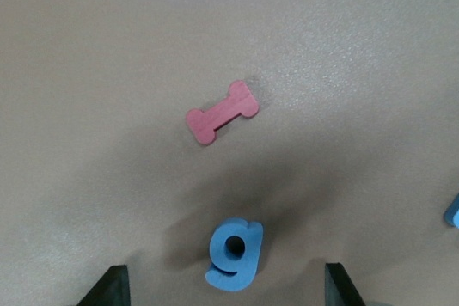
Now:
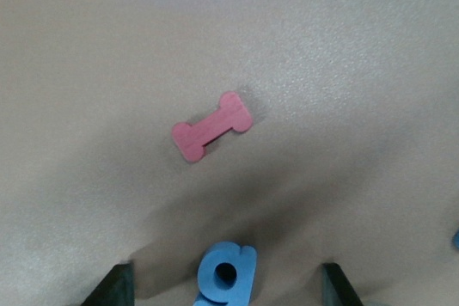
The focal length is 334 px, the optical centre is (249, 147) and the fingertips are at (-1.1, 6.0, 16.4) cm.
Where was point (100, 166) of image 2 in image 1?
[120, 150]
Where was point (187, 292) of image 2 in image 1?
[200, 264]
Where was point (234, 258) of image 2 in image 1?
[242, 232]
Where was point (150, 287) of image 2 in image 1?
[167, 259]
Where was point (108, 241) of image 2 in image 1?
[129, 218]
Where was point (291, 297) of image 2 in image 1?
[295, 278]
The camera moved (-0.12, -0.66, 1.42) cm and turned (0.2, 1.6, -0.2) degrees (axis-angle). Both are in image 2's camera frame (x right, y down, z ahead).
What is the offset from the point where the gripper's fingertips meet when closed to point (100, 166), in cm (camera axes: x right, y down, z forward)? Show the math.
In image 1: (120, 150)
Lens distortion: small
With the camera's turn undone = (120, 150) rotated by (-0.2, -1.6, 0.2) degrees = (109, 151)
Parallax in y = 151 - 166 = -15 px
Pixels from centre = 151 - 147 = 4 px
Depth = (focal length * move down - pixels from centre * move ahead) / parallax = (334 * (-0.66) - 4 * 1.42) / (-15) = (-220.44 - 5.68) / (-15) = -226.12 / (-15) = 15.1 cm
Right of the camera = (x - centre x) * depth / focal length = (100 - 249) * 15.1 / 334 = -6.7 cm
Down from the camera = (y - centre y) * depth / focal length = (166 - 147) * 15.1 / 334 = 0.9 cm
From the fingertips = (right, down, depth) - fingertips = (-6.7, 0.9, 15.1) - (-1.1, 6.0, 16.4) = (-5.6, -5.1, -1.3) cm
Between the fingers? no
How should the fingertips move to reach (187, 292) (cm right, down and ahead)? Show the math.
In image 1: (200, 264)
Lens distortion: small
With the camera's turn undone = (200, 264) rotated by (-0.2, -1.6, 0.2) degrees = (190, 266)
Parallax in y = 266 - 292 = -26 px
Pixels from centre = 266 - 147 = 119 px
Depth = (focal length * move down - pixels from centre * move ahead) / parallax = (334 * (-0.66) - 119 * 1.42) / (-26) = (-220.44 - 168.98) / (-26) = -389.42 / (-26) = 15.0 cm
Right of the camera = (x - centre x) * depth / focal length = (187 - 249) * 15.0 / 334 = -2.8 cm
Down from the camera = (y - centre y) * depth / focal length = (292 - 147) * 15.0 / 334 = 6.5 cm
From the fingertips = (right, down, depth) - fingertips = (-2.8, 6.5, 15.0) - (-1.1, 6.0, 16.4) = (-1.7, 0.5, -1.4) cm
Between the fingers? yes
